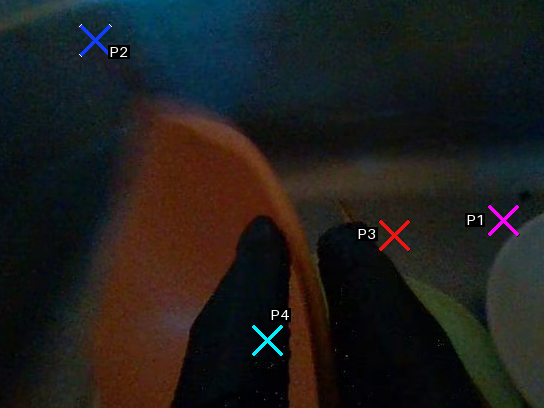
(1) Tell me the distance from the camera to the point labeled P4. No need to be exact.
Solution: I'd say 6 centimetres.
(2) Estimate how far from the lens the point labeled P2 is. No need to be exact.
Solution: Roughly 24 centimetres.
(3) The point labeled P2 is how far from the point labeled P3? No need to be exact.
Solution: Looks like 23 centimetres.
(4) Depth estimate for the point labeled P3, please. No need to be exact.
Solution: It's about 26 centimetres away.
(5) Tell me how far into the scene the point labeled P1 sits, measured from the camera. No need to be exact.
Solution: The point labeled P1 sits about 25 centimetres away.
